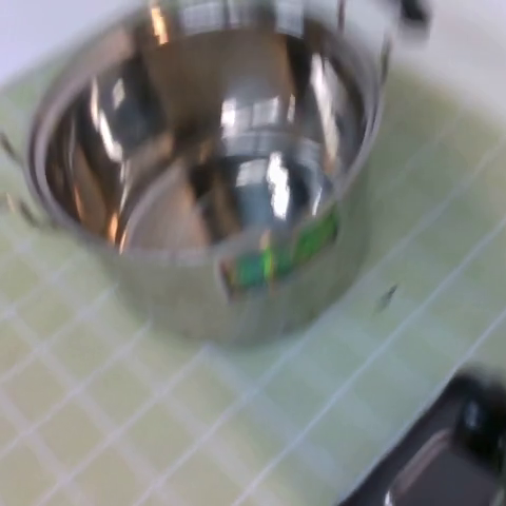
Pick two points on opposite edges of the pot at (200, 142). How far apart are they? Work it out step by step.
Physical size ≈ 22.1 cm
Edges: (28, 141), (365, 180)
Size in pixels = √((365 - 28)² + (180 - 141)²) = 339 px
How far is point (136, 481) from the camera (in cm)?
42.4
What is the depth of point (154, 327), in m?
0.49
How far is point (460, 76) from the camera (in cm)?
58.5
